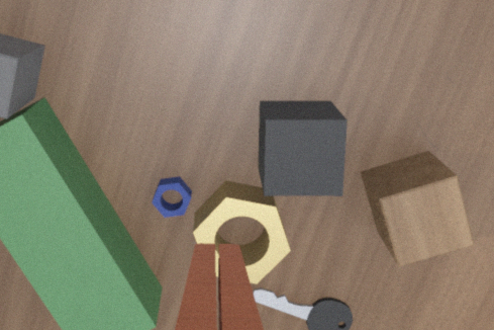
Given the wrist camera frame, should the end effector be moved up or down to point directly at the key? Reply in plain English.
Aiming the end effector at the key requires, in the camera image, a move down.
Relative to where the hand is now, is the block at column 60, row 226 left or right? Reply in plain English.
With respect to the fingers, the block at column 60, row 226 is located on the left.
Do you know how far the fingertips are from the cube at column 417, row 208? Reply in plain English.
Right now, the cube at column 417, row 208 is 13.2 cm from the gripper tips.
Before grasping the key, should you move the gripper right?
yes
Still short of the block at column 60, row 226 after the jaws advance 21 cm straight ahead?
no
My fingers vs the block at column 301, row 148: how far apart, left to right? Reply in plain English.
The lateral move that lines the hand up with the block at column 301, row 148 is 3.5 cm right.
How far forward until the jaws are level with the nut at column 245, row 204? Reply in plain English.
For the fingertips to be even with the nut at column 245, row 204, the arm must advance 11.0 cm.
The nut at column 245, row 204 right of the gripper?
yes
